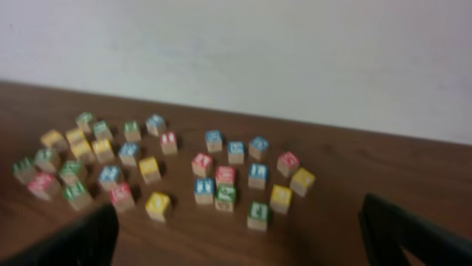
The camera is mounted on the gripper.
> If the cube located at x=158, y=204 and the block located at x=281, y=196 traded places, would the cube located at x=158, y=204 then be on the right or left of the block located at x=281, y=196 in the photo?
right
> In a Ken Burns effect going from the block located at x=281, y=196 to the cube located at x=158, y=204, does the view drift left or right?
left
